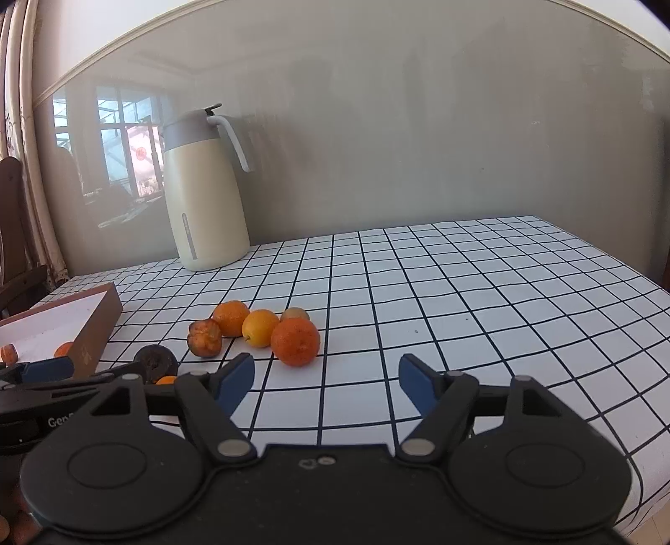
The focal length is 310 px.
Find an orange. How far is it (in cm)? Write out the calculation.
Location: (296, 339)
Edges: (279, 359), (312, 323)
Apparent size = √((312 − 279)² + (359 − 323)²) = 49 px
Real size ≈ 3.9 cm
Depth = focal length × real size ÷ apparent size = 310 × 3.9 ÷ 49 = 24.7 cm
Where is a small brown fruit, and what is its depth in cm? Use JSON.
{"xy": [203, 339], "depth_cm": 26.2}
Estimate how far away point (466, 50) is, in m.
0.441
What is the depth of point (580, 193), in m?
0.529
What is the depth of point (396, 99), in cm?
50.0
